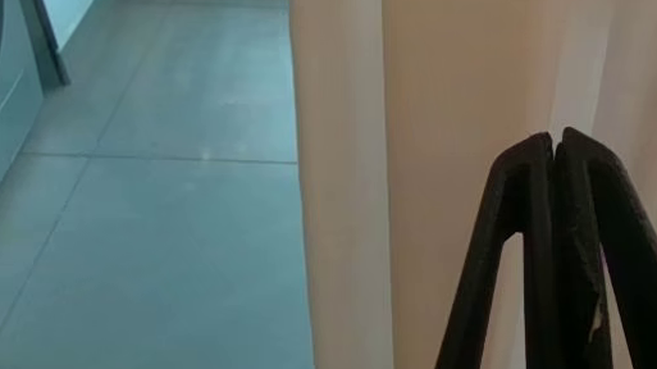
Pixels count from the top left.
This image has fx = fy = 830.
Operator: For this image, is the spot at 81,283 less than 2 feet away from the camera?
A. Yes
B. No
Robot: B. No
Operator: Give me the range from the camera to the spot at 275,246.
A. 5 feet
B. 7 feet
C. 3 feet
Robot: A. 5 feet
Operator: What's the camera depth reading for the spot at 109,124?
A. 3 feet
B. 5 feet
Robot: B. 5 feet
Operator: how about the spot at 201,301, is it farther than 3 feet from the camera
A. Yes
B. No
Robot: A. Yes
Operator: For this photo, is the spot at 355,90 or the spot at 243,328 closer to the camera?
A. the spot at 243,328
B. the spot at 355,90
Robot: B. the spot at 355,90
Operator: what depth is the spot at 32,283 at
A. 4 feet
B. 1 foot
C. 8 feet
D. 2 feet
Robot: A. 4 feet
